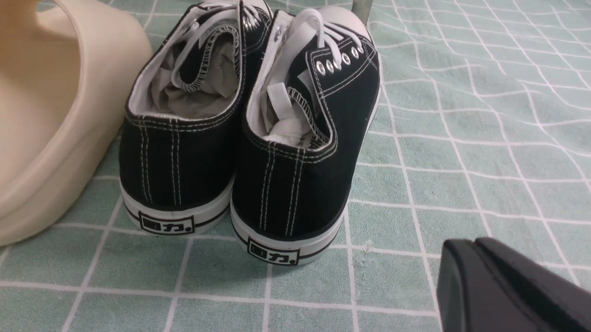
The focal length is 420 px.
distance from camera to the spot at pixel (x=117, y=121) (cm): 29.9
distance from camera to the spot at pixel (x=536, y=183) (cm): 32.4
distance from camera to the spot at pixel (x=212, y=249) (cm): 24.7
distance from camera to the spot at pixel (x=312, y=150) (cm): 17.6
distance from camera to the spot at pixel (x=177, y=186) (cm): 20.3
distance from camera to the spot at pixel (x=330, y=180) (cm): 19.1
